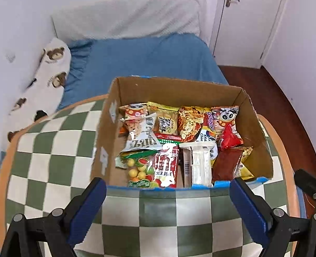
the spot at pixel (59, 16) depth from viewpoint (cm)	106.7
depth separation the snacks @ (181, 145) to the spot at pixel (187, 70) (cm)	70.2
viewer distance to the spot at pixel (217, 235) (cm)	27.4
shallower of the spot at pixel (80, 173) and the spot at pixel (201, 20)	spot at pixel (80, 173)
camera range to the fruit candy bag @ (140, 169) (cm)	30.9
distance camera to the spot at pixel (168, 149) (cm)	34.9
depth to the spot at pixel (144, 231) (cm)	28.1
